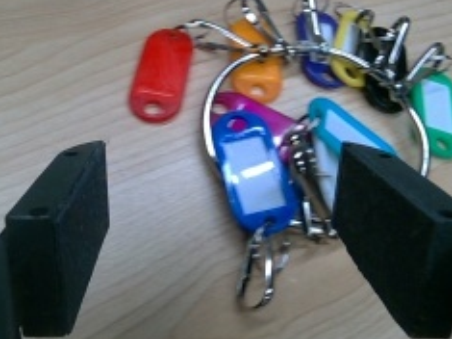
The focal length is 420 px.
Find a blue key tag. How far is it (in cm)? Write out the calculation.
Location: (262, 201)
Edges: (224, 182), (280, 162)
Size in pixels = √((280 - 224)² + (182 - 162)²) = 59 px
True size ≈ 2.1 cm
Depth = focal length · true size / size in pixels = 420 · 2.1 / 59 = 14.9 cm
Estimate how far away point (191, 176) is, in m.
0.155
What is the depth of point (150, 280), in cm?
13.4
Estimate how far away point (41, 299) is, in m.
0.072
